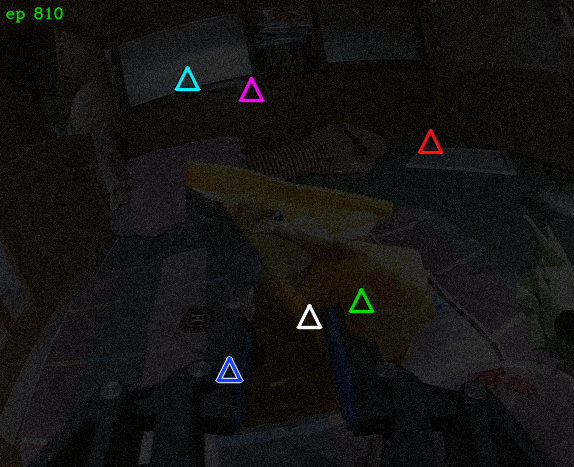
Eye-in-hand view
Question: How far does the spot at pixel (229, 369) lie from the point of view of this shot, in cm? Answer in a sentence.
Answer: The distance between the lens and the spot at pixel (229, 369) is 8.0 cm.

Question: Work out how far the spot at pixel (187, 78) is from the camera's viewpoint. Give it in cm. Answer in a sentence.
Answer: The spot at pixel (187, 78) is at a depth of 141.5 cm.

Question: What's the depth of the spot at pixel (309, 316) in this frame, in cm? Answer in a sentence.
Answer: The camera sees the spot at pixel (309, 316) at a depth of 10.7 cm.

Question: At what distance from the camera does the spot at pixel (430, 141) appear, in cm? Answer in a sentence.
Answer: From the lens, the spot at pixel (430, 141) is about 160.3 cm away.

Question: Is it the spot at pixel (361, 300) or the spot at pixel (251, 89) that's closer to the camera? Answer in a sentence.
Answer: When the spot at pixel (361, 300) and the spot at pixel (251, 89) are compared by distance to the camera, the closer is the spot at pixel (361, 300).

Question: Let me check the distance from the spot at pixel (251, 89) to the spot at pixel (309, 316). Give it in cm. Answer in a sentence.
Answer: The spot at pixel (251, 89) and the spot at pixel (309, 316) are 157.2 cm apart.

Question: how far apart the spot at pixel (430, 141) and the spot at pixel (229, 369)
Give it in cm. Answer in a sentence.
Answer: From the spot at pixel (430, 141) to the spot at pixel (229, 369) it is 186.6 cm.

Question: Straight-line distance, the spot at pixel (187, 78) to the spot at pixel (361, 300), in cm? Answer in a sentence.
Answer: Measured in 3D, the distance from the spot at pixel (187, 78) to the spot at pixel (361, 300) is 167.3 cm.

